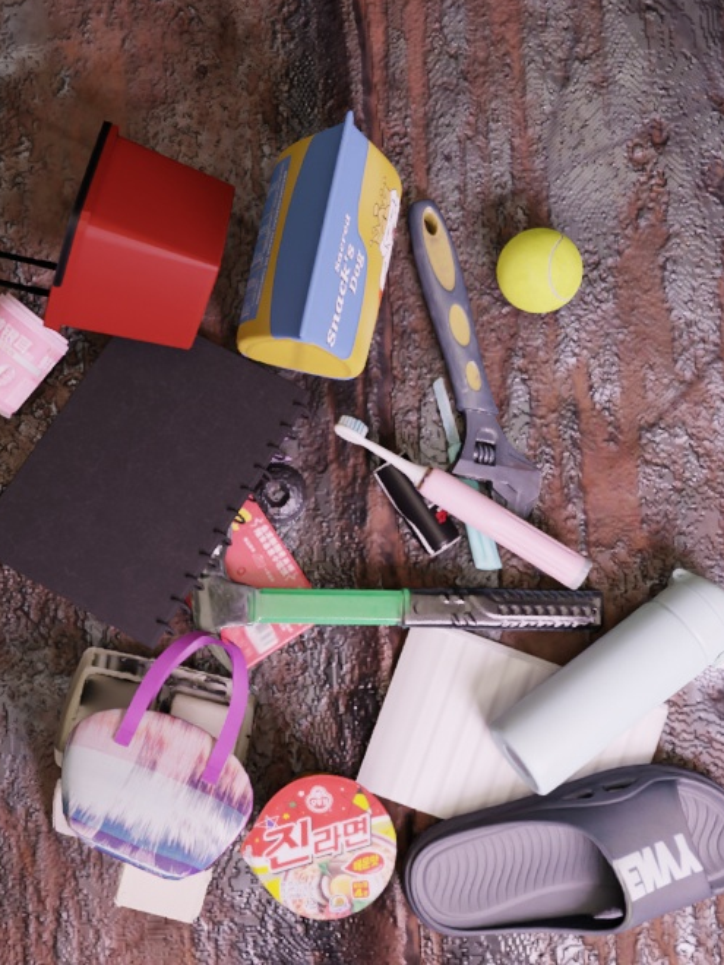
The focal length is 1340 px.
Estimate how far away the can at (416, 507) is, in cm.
105.0
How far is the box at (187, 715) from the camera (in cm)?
102.3
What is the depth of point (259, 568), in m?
1.042
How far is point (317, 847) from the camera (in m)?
0.945
